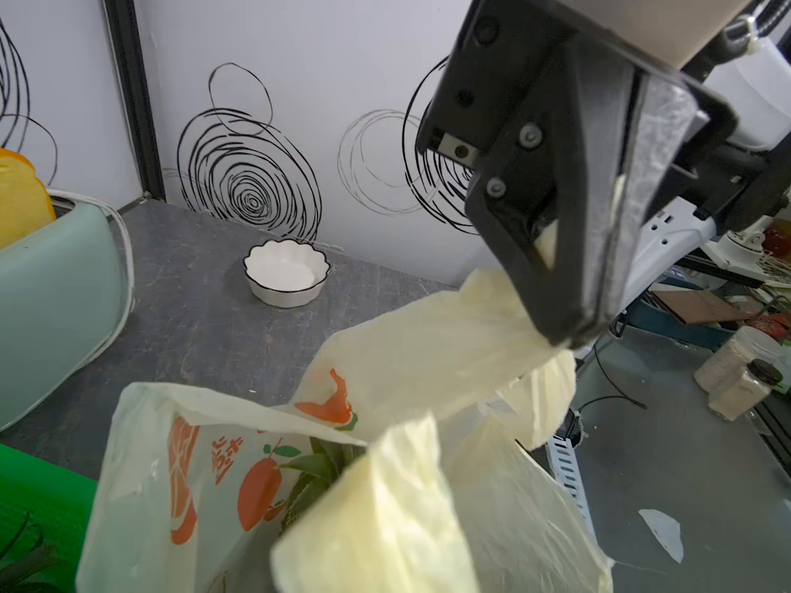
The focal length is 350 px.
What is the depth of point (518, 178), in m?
0.125
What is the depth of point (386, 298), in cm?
66.1
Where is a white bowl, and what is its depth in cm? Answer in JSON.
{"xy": [286, 268], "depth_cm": 64.1}
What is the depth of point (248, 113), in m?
0.671
